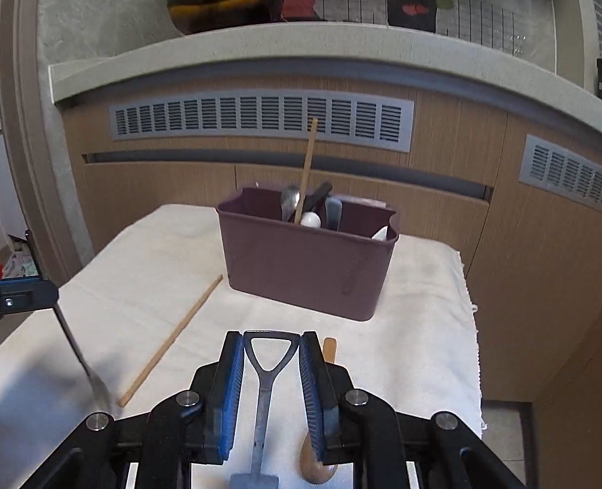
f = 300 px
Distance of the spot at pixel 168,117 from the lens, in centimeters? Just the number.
49.2
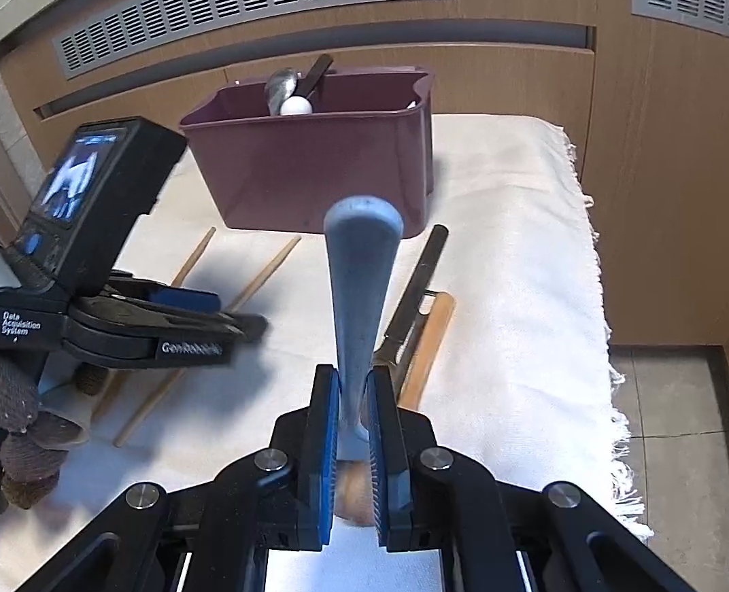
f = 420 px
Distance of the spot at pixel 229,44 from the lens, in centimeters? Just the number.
42.7
